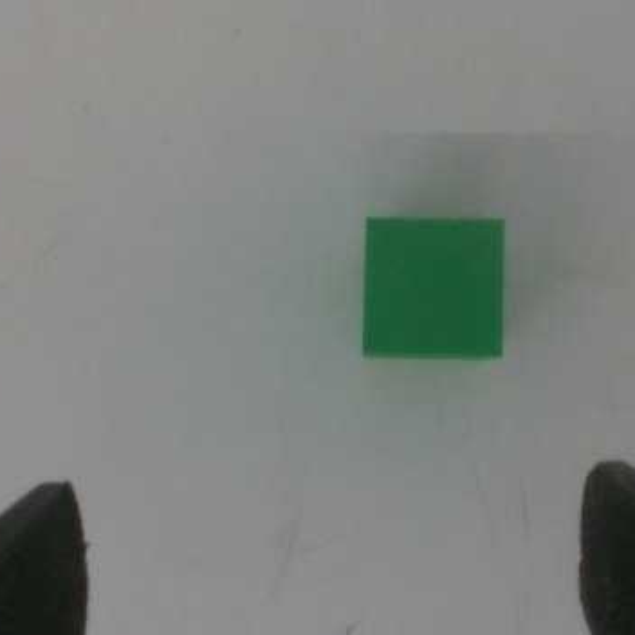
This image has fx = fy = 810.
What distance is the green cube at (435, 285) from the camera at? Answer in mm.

I'd say 284 mm.

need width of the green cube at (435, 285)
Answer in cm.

The green cube at (435, 285): about 4.9 cm.

